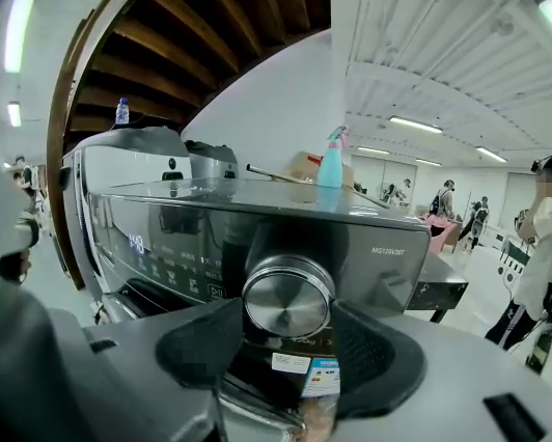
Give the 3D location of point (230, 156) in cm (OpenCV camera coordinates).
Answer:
(-39.2, -55.8, 128.6)

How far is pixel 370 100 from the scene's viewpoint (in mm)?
2352

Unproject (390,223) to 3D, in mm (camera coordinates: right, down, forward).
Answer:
(87, 2, 102)

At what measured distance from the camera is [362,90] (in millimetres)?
2125

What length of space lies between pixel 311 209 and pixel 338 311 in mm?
70

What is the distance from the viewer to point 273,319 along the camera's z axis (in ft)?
0.308

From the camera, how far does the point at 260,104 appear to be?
1379 mm

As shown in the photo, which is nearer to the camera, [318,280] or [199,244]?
[318,280]

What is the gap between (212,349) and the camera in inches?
2.51

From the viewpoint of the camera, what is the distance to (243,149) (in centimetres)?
156.3

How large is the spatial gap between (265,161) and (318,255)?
62.87 inches

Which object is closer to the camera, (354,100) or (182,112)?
(182,112)

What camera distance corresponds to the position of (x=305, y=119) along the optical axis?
4.595 ft

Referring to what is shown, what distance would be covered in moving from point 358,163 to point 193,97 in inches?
244.80

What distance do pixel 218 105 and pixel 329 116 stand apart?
3.850ft

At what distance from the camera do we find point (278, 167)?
1.568 meters

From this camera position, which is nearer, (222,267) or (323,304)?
(323,304)

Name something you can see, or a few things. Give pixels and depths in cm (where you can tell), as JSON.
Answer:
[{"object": "lit display", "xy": [136, 243]}, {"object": "blue spray bottle", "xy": [331, 164], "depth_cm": 46.1}, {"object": "dial", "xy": [287, 298], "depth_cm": 9.0}, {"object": "washer", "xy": [173, 224], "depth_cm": 12.2}]
